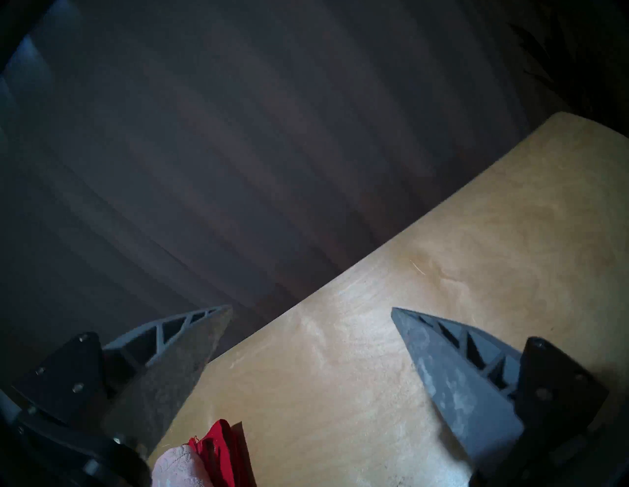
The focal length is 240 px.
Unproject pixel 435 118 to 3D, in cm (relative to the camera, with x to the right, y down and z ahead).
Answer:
(42.3, -41.8, 75.4)

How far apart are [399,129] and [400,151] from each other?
77 millimetres

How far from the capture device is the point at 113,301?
1033mm

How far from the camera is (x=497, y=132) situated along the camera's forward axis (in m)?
0.784

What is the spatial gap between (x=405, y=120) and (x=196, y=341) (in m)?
0.877

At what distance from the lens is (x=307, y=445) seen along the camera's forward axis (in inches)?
9.22

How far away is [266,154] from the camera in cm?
78.8

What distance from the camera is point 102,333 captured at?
1129 millimetres

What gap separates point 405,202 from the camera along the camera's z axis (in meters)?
0.920

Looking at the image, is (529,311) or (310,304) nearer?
(529,311)

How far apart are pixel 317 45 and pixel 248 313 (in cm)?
111.9

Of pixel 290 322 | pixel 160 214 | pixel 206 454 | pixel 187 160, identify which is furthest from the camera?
pixel 160 214

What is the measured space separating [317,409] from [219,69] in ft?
2.779

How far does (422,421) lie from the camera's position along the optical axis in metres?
0.180

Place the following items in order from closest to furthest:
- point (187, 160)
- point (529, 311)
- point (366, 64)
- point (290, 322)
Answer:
point (529, 311)
point (290, 322)
point (366, 64)
point (187, 160)

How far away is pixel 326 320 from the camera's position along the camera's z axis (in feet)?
1.120

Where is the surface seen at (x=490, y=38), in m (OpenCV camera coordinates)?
(0.602, -0.679, 0.601)

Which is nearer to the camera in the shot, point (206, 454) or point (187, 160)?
point (206, 454)

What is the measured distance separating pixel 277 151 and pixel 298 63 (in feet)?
0.896

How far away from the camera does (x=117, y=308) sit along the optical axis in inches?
41.64

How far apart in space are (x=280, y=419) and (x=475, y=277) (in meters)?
0.287

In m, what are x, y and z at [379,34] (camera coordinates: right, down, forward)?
(0.202, -0.611, 0.612)

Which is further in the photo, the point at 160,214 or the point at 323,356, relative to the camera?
the point at 160,214
